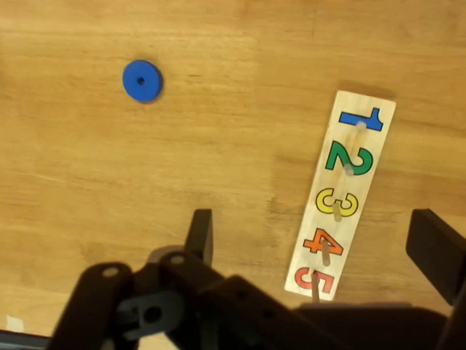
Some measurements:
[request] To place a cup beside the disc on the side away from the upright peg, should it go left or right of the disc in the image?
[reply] Left.
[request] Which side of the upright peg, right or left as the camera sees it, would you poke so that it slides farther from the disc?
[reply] Left.
